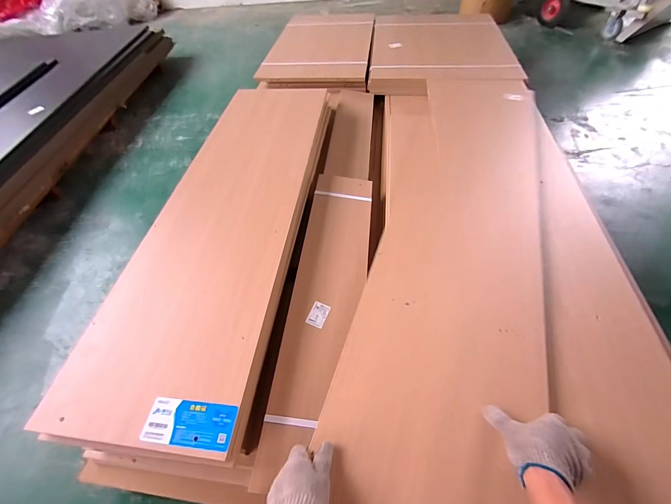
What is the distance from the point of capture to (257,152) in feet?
3.324

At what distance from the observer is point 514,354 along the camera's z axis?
24.14 inches

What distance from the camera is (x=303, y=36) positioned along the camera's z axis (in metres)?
1.862

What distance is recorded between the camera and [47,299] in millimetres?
1039

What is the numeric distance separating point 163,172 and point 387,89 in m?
1.156

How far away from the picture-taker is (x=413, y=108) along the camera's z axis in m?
1.353

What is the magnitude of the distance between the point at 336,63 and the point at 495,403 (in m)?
1.675

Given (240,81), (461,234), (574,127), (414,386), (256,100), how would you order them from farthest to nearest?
(240,81), (574,127), (256,100), (461,234), (414,386)

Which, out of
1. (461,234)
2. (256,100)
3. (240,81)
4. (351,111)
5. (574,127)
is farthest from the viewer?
(240,81)

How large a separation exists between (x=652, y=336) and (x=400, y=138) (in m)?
0.839

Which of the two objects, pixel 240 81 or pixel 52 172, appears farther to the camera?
pixel 240 81

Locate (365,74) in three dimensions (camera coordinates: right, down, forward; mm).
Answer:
(145, -874, 1550)

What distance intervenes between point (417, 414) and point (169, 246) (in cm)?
67.2

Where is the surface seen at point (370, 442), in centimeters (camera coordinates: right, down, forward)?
(5.9, 32.5, 52.7)

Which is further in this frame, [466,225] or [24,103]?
[24,103]

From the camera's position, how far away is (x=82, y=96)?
1499mm

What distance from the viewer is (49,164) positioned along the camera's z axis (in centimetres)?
131.5

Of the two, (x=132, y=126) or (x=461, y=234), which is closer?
(x=461, y=234)

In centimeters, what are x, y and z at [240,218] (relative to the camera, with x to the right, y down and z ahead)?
(-25.9, -9.1, 84.8)

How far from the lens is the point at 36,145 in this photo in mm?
1292

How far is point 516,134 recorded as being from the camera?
44.00 inches

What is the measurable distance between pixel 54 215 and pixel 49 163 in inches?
8.98

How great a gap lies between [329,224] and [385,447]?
1.862ft
